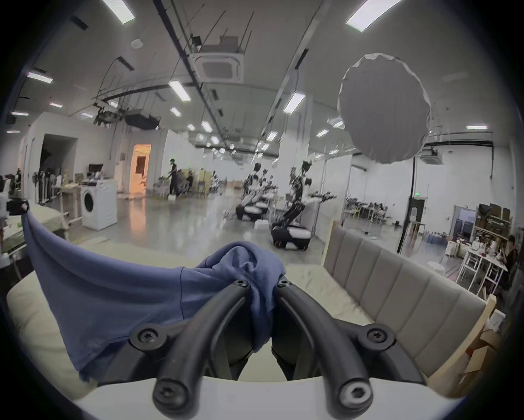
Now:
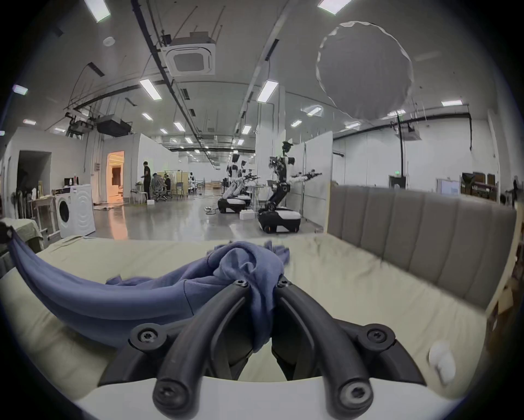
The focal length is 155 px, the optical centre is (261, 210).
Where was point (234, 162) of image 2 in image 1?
[256, 170]
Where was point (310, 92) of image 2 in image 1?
[337, 104]
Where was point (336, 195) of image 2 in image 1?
[336, 236]
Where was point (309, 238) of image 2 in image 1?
[305, 270]
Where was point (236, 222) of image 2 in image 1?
[250, 231]
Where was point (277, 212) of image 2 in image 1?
[289, 229]
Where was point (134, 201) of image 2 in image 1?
[156, 194]
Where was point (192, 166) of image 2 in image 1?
[216, 163]
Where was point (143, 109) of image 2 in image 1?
[172, 104]
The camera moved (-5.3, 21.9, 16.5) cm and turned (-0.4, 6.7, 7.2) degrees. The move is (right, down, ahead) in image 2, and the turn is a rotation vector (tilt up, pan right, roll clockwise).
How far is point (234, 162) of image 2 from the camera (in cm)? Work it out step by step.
Same point in image 1: (256, 170)
Lens distortion: small
With the camera's turn undone = (256, 170) rotated by (0.4, -6.7, -7.2) degrees = (233, 170)
Parallax in y = 170 - 162 = 8 px, too small to triangulate
Depth ≈ 391.9 cm
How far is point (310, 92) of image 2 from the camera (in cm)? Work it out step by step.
Same point in image 1: (337, 104)
Lens distortion: too large to triangulate
Depth ≈ 564.0 cm
